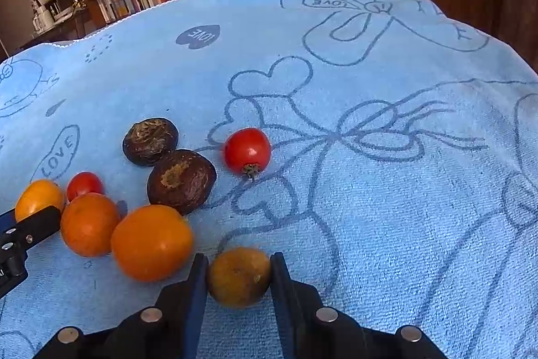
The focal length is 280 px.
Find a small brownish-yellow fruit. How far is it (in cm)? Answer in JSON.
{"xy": [239, 277], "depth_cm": 10.7}
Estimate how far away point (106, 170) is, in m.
0.20
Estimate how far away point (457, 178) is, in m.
0.13
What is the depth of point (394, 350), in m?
0.06
